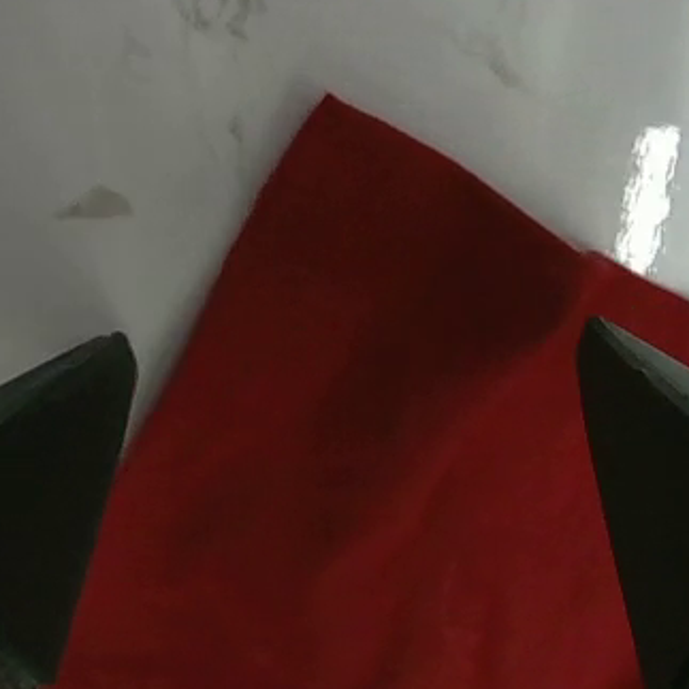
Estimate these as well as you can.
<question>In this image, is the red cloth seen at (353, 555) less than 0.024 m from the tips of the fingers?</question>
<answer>no</answer>
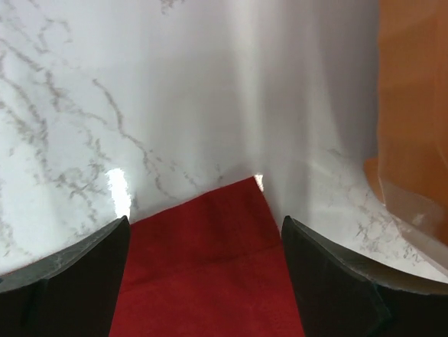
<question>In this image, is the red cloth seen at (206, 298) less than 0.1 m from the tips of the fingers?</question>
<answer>yes</answer>
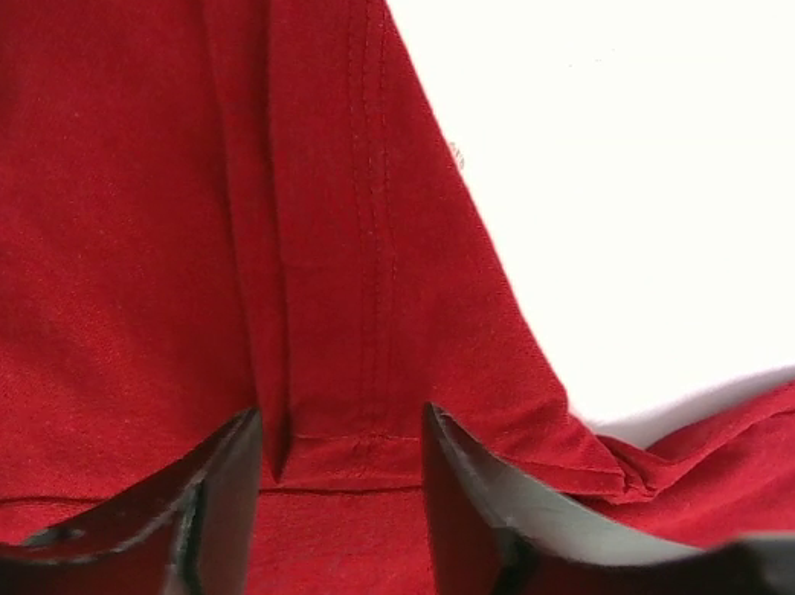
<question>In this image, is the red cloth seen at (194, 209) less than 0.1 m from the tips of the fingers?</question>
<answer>yes</answer>
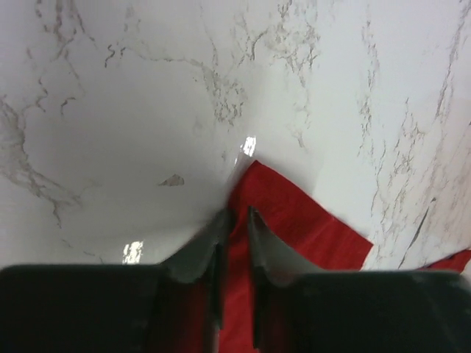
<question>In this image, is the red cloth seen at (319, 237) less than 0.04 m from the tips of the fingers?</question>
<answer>no</answer>
